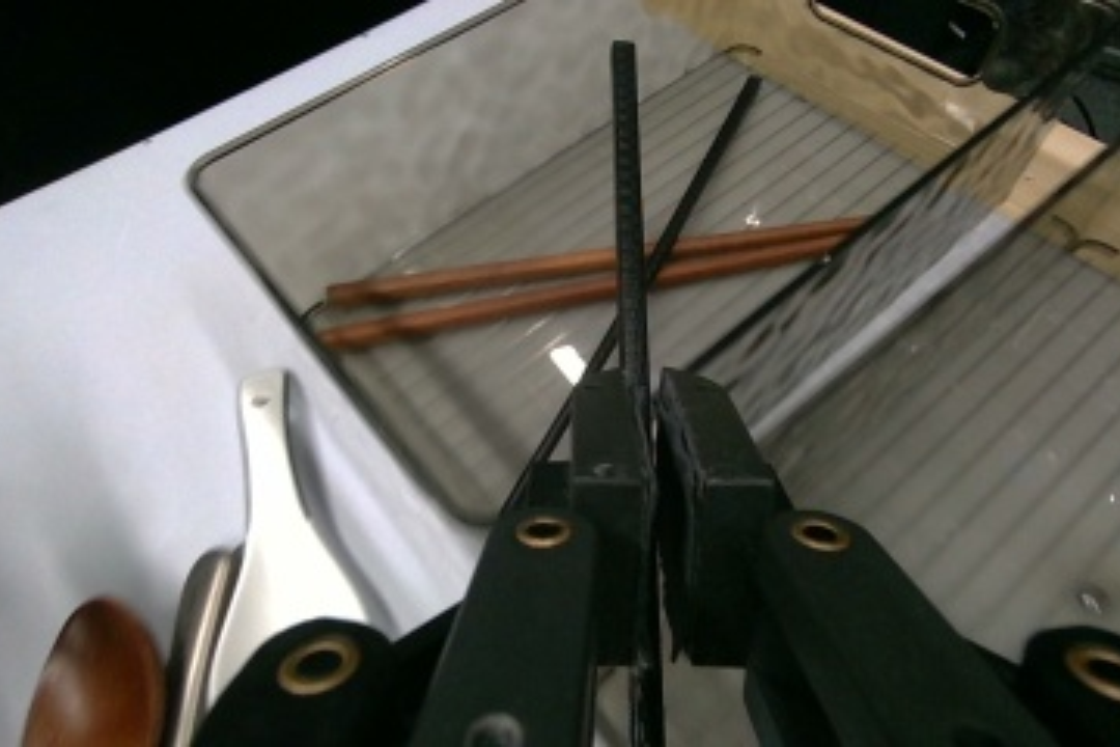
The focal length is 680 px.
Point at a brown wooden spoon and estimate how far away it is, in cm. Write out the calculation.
Pixel: (98, 708)
Opposite edges: (42, 672), (163, 672)
Size in pixels = 163 - 42 = 121 px
True size: about 3.3 cm
Distance from the camera = focal length * true size / size in pixels = 680 * 3.3 / 121 = 18.5 cm
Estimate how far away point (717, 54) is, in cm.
33.4
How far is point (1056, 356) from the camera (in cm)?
23.1
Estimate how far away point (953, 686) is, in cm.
5.0
